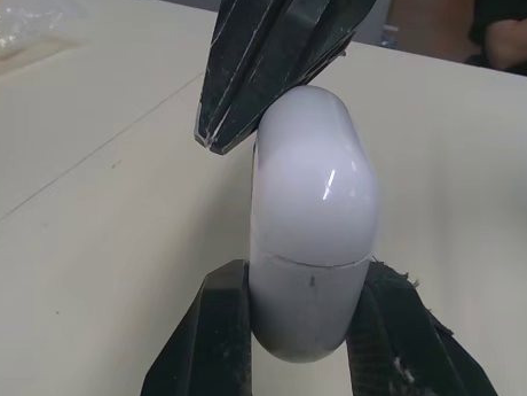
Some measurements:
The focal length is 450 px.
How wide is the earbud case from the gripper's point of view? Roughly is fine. 2 cm
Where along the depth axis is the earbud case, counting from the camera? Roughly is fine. 7 cm
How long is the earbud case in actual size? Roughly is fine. 5 cm
